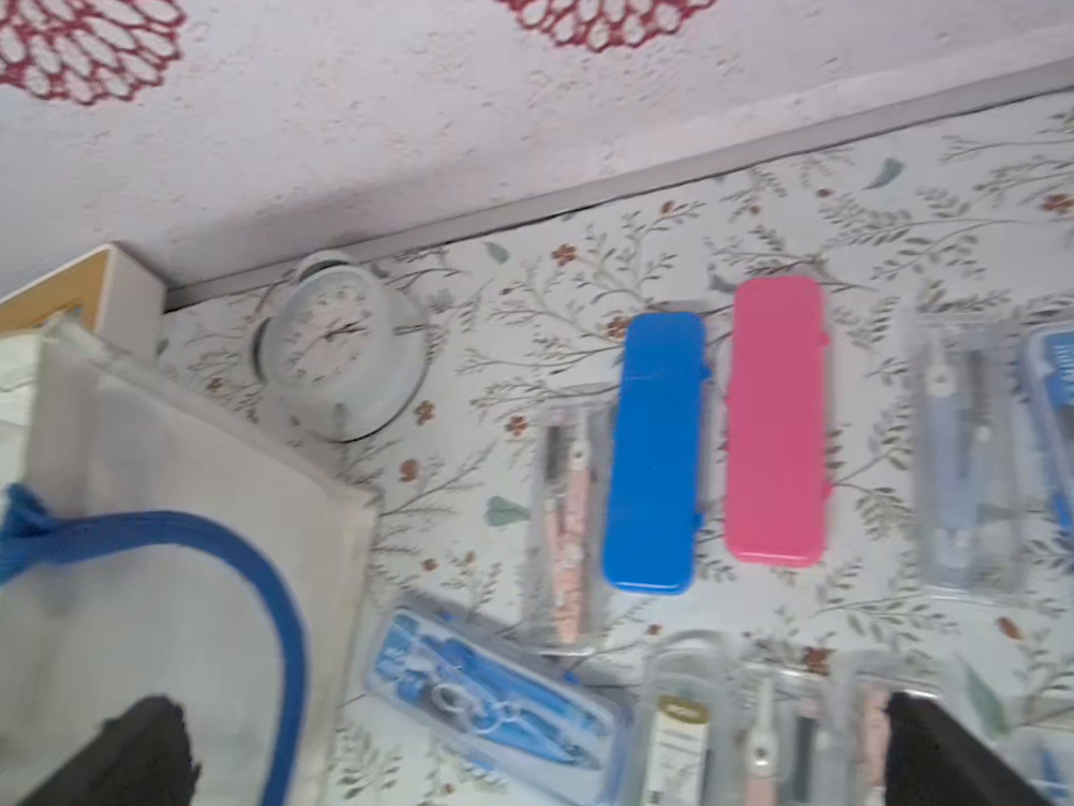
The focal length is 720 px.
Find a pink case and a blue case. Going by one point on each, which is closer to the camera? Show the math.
Pink case: at (778, 489), depth ≈ 38.4 cm
Blue case: at (657, 439), depth ≈ 42.2 cm
Comparison: 38.4 < 42.2
Closer to the camera: pink case
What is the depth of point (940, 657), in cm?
33.3
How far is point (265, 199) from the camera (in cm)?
62.5
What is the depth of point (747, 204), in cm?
49.7
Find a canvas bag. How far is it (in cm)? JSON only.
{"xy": [28, 542], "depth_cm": 26.1}
